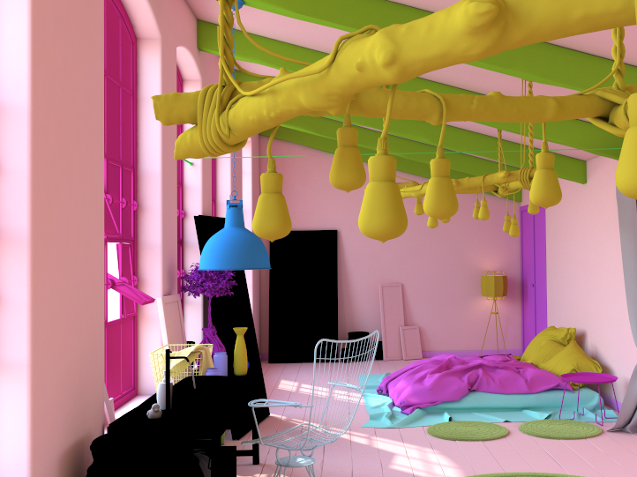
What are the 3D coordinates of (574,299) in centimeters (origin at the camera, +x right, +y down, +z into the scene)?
(340, 81, 1019)

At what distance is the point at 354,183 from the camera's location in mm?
2110

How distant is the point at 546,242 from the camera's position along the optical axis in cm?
1160

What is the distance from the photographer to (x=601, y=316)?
9.13m

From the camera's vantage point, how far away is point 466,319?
13314 mm

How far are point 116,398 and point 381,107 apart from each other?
4174 mm

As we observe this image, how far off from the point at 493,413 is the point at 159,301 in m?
4.27

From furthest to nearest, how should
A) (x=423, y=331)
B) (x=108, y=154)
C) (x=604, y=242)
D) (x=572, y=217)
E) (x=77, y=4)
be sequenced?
(x=423, y=331)
(x=572, y=217)
(x=604, y=242)
(x=108, y=154)
(x=77, y=4)

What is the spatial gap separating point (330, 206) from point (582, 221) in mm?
4821

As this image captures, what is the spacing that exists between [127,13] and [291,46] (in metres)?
2.11

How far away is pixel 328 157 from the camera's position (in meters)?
13.4

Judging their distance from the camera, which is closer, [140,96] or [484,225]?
[140,96]

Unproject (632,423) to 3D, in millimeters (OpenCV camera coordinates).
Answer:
(3073, 1818, 7499)

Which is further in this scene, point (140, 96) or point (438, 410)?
point (438, 410)

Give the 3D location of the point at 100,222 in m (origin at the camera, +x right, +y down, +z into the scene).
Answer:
(-1.27, -0.09, 4.67)

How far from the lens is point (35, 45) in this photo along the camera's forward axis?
372 centimetres

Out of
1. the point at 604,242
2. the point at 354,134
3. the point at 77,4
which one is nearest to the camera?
the point at 354,134

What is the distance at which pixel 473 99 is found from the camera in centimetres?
227

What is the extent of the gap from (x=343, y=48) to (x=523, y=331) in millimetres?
12271

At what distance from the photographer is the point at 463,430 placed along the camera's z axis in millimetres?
7693

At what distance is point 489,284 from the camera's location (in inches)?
505

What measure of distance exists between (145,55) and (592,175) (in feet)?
18.7

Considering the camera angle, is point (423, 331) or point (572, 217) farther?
point (423, 331)
